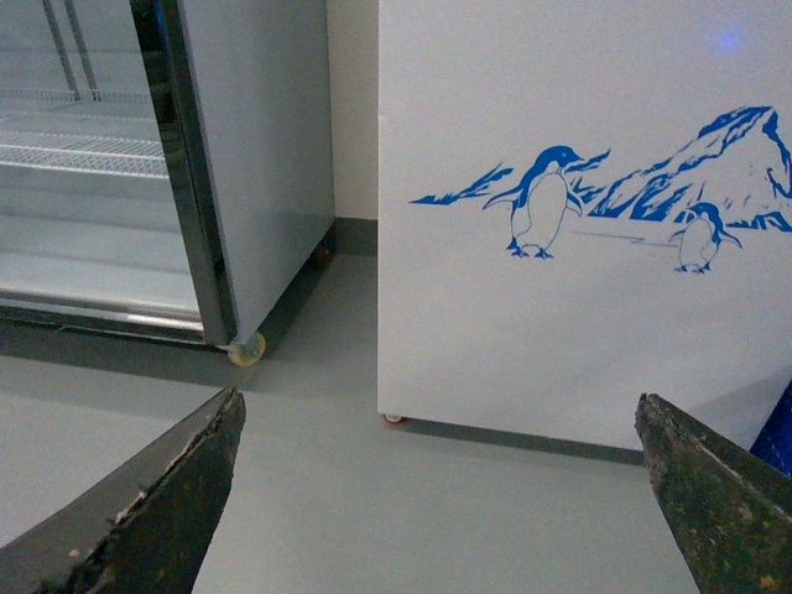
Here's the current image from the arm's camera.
(1) what sideways move puts the gripper in line with the blue penguin at <542, 198> in cm? Answer in a sentence.
Solution: The off-center distance of the blue penguin at <542, 198> from the gripper centerline is 14.3 cm to the right.
(2) What lateral offset do the fingertips have to make up to be aligned with the fridge at <587, 161> in cm? Answer in a sentence.
Solution: To line the gripper up with the fridge at <587, 161>, it needs to move 17.9 cm to the right.
(3) Still short of the fridge at <587, 161> after the jaws advance 28 cm straight ahead?
Solution: Yes.
(4) Quick one: depth of the blue penguin at <542, 198> in cm? Answer in a sentence.
Solution: The distance between the lens and the blue penguin at <542, 198> is 50.8 cm.
